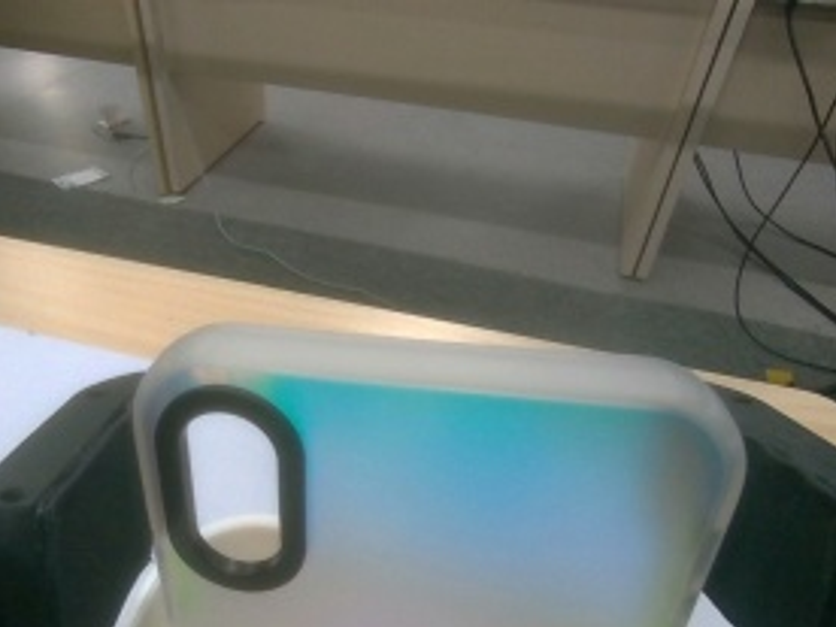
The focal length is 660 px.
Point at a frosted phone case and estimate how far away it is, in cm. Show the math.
Location: (513, 477)
Endpoints: (155, 527), (722, 527)
Span in pixels = 722 − 155 = 567 px
True span ≈ 6.7 cm
Depth = focal length × true span / span in pixels = 660 × 6.7 / 567 = 7.8 cm
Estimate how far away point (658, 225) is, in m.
1.447
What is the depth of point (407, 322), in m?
0.370
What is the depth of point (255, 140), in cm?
200.5
